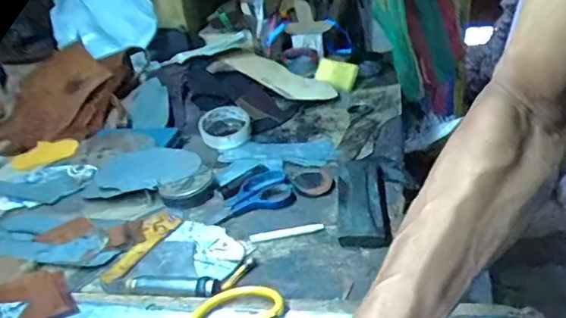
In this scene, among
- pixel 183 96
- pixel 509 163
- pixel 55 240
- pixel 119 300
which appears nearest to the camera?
pixel 509 163

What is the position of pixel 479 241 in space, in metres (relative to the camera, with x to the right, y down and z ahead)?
(0.130, 0.055, 0.329)

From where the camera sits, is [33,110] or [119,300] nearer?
[119,300]

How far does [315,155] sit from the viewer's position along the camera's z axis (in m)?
0.763

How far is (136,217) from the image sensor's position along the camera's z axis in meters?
0.661

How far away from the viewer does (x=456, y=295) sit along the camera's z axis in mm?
319

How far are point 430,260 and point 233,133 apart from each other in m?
0.538

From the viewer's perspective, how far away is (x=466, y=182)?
33.2 centimetres

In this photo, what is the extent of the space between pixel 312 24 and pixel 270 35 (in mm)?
93

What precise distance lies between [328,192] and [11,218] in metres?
0.447

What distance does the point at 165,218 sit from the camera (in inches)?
24.83

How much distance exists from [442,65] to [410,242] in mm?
799

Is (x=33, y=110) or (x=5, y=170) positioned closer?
(x=5, y=170)

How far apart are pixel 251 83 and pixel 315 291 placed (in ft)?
1.729

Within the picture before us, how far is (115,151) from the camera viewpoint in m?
0.797

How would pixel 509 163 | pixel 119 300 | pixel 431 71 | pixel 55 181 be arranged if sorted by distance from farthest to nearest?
pixel 431 71
pixel 55 181
pixel 119 300
pixel 509 163

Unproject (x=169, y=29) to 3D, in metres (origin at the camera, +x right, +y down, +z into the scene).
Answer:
(-0.266, -0.305, 1.166)

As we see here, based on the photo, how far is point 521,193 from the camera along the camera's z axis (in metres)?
0.340

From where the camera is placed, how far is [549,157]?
349 millimetres

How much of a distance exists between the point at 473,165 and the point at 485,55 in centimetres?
237.8

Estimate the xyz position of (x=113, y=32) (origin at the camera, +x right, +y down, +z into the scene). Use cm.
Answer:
(-36.6, -27.4, 107.3)

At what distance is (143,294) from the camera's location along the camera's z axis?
50.9 cm

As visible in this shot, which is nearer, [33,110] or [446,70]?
[33,110]
